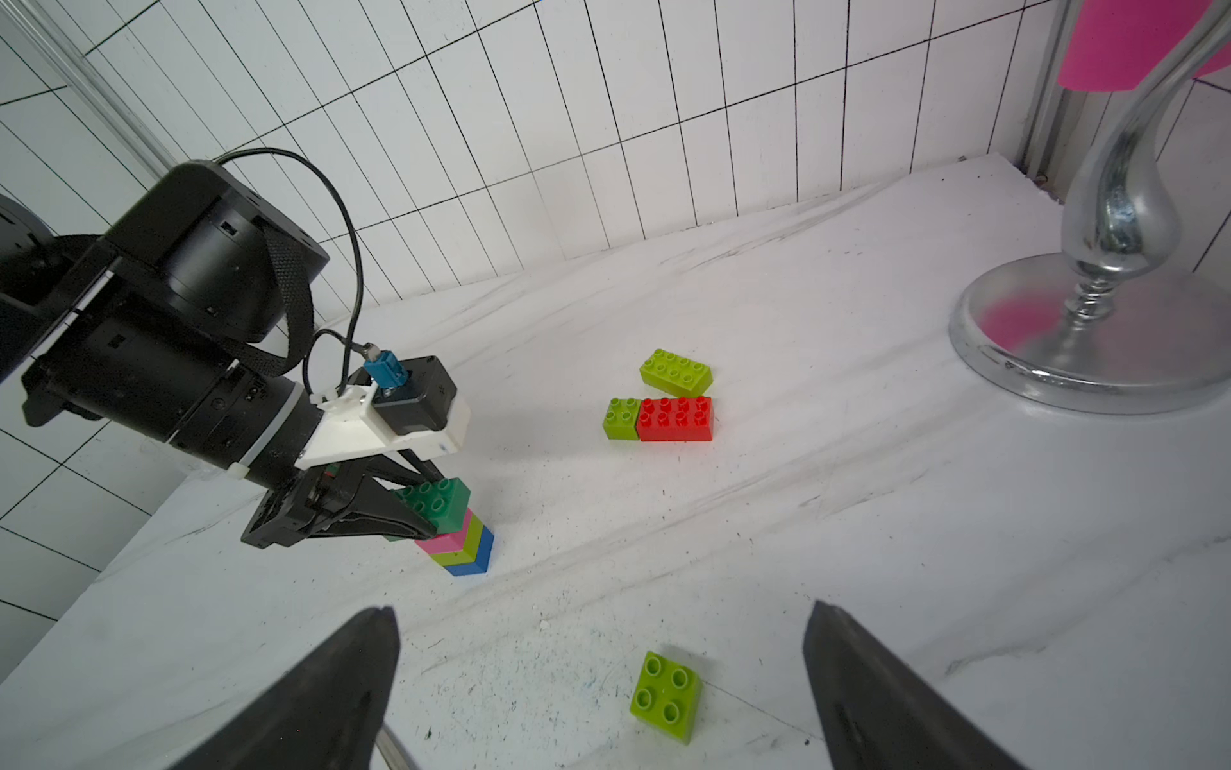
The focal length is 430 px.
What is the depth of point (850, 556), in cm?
27.8
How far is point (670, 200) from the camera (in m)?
0.611
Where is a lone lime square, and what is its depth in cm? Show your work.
Position in the image: (665, 695)
Endpoints: (636, 688), (697, 707)
Size in pixels = sqrt((697 - 636)**2 + (707 - 688)**2) = 64 px
True size ~ 3.5 cm
Distance = focal length * true size / size in pixels = 430 * 3.5 / 64 = 23.5 cm
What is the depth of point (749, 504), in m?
0.324
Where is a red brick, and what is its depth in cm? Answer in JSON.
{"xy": [676, 419], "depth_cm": 37.1}
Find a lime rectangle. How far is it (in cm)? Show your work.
Position in the image: (676, 370)
Endpoints: (643, 364), (708, 387)
Size in pixels = sqrt((708 - 643)**2 + (387 - 364)**2) = 69 px
True size ~ 6.8 cm
Distance = focal length * true size / size in pixels = 430 * 6.8 / 69 = 42.4 cm
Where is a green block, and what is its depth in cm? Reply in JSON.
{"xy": [466, 547], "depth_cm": 33.9}
